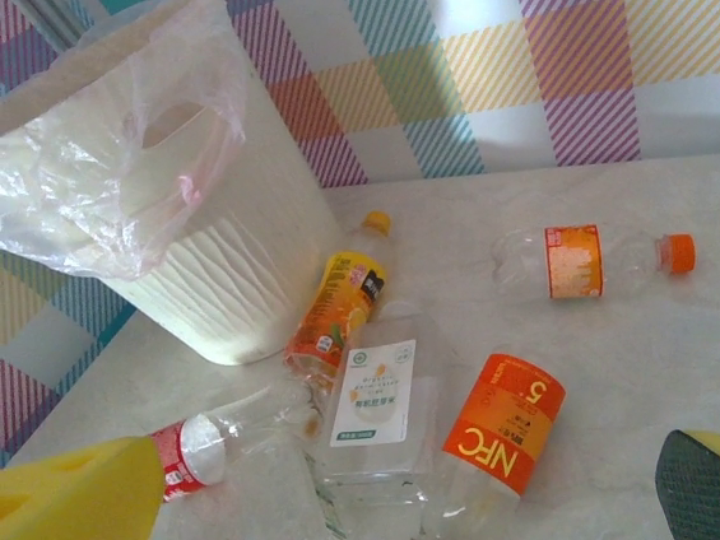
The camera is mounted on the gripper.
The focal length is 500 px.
Input: Could the fingertips reach the plastic bag near (120, 139) by traveling at most 20 cm in a straight line?
(1) Yes
(2) No
Output: (2)
Input: Express, in the camera's frame, the shift needed to bring the orange label near (500, 434) to the location of the plastic bag near (120, 139): left/right, up/down, forward/back.
(1) right: 25.4 cm / up: 19.2 cm / forward: 3.0 cm
(2) left: 25.4 cm / up: 19.2 cm / forward: 3.0 cm
(3) left: 25.4 cm / down: 19.2 cm / forward: 3.0 cm
(4) right: 25.4 cm / down: 19.2 cm / forward: 3.0 cm
Output: (2)
